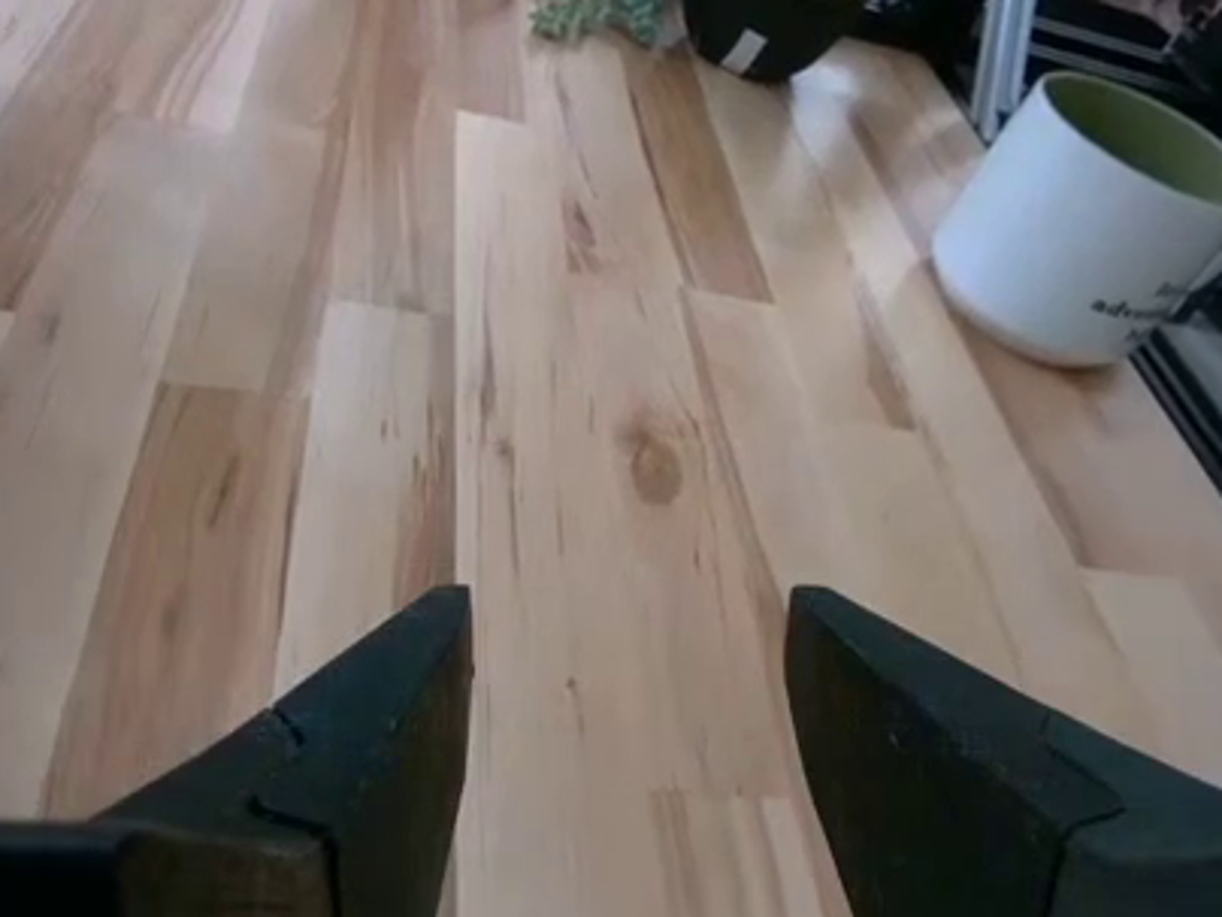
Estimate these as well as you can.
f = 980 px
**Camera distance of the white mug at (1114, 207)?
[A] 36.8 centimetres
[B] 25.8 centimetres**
[A] 36.8 centimetres

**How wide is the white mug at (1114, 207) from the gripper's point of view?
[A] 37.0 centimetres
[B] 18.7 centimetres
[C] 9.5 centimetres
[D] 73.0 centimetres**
[C] 9.5 centimetres

